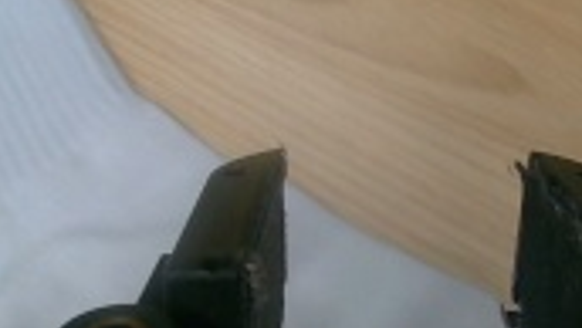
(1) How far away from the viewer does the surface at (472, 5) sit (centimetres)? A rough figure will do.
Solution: 19 cm
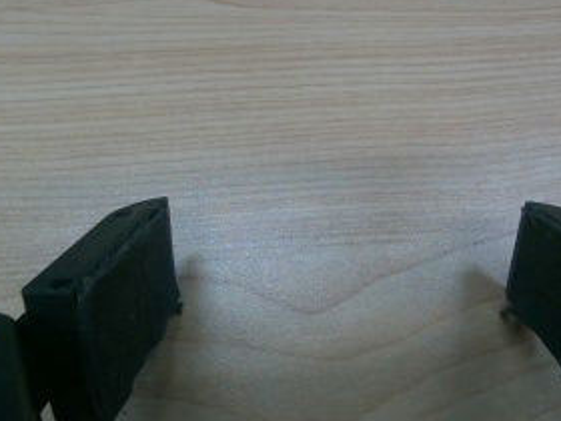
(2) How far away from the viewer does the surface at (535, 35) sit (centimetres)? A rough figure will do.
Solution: 13 cm
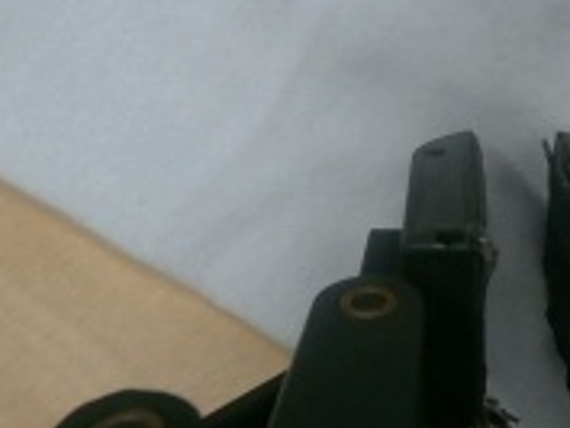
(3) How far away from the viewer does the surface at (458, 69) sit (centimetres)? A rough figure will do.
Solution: 10 cm
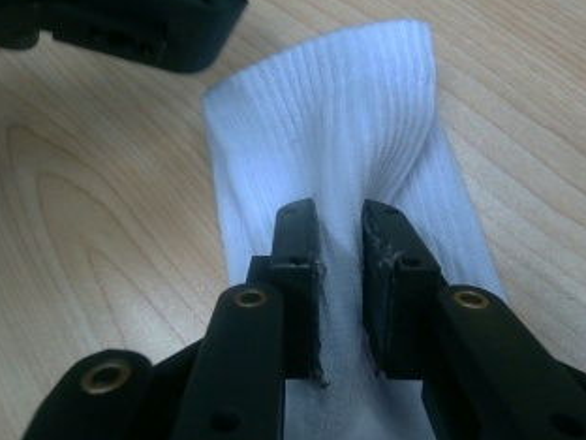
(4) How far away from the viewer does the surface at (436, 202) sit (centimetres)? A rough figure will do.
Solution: 10 cm
